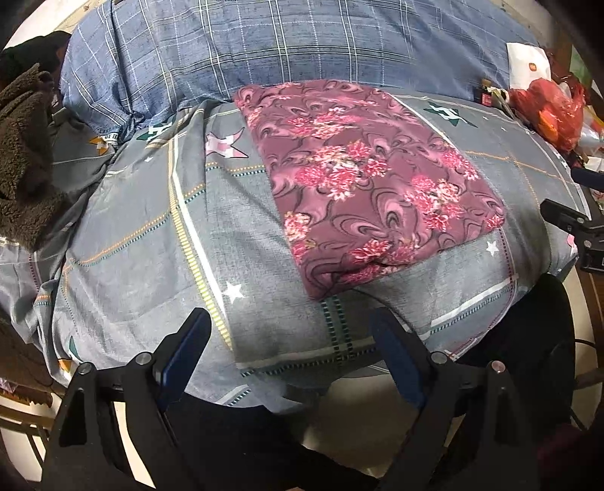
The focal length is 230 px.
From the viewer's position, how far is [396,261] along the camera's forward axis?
163mm

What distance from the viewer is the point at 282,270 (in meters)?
0.184

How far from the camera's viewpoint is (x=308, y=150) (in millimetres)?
196

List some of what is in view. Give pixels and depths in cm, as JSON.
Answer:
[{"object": "bed", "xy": [150, 246], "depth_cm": 21.5}]

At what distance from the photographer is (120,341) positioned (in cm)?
17.2

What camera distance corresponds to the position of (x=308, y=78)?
41.1cm

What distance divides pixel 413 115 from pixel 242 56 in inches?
14.27

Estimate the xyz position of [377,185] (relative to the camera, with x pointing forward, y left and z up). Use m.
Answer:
(0.175, -0.069, 0.051)

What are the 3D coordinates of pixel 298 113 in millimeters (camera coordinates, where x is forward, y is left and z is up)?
(233, -7, 152)

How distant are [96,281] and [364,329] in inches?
11.52

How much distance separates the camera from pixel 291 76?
0.403 meters

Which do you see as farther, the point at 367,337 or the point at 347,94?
the point at 347,94

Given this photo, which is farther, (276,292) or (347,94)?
(347,94)

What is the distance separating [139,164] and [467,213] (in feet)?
1.484

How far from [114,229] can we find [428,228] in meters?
0.351

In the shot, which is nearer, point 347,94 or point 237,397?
point 237,397

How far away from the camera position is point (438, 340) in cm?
17.3

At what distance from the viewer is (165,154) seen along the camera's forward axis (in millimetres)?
304
